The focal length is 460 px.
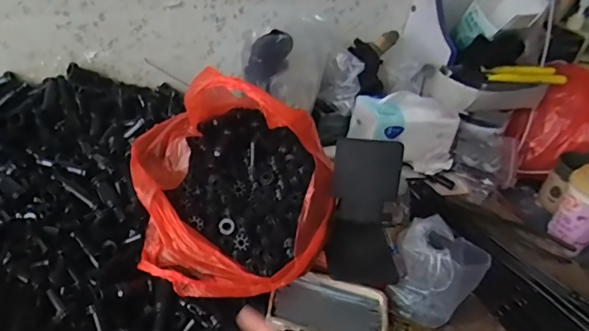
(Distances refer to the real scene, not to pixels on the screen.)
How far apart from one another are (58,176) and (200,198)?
0.172 metres

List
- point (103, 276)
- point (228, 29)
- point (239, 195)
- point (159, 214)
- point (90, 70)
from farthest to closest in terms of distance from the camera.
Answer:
1. point (228, 29)
2. point (90, 70)
3. point (239, 195)
4. point (159, 214)
5. point (103, 276)

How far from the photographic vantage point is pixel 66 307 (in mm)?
412

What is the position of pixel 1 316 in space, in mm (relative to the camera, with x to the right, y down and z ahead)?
(-271, 140, 387)

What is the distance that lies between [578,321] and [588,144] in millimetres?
413

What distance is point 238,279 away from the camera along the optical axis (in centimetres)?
47.9

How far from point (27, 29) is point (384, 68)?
574 mm

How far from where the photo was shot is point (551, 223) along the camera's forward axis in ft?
2.605

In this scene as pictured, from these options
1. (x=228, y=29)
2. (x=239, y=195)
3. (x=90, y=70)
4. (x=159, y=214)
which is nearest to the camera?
(x=159, y=214)

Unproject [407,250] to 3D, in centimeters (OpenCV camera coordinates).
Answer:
(13.2, 10.2, 56.9)

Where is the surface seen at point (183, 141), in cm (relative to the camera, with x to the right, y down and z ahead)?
(-13.7, -3.0, 54.8)

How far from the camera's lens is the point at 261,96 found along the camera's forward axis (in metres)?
0.489

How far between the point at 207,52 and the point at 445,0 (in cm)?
46.4

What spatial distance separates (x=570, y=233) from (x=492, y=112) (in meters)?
0.237

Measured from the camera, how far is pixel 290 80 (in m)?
0.719

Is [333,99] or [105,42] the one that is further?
[333,99]

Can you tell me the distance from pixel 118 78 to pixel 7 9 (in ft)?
0.603

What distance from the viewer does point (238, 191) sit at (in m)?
0.558

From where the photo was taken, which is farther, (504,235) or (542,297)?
(504,235)

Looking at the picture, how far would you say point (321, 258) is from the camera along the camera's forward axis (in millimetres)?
563

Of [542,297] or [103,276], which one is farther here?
[542,297]

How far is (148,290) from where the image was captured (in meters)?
0.468

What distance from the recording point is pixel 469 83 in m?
0.795
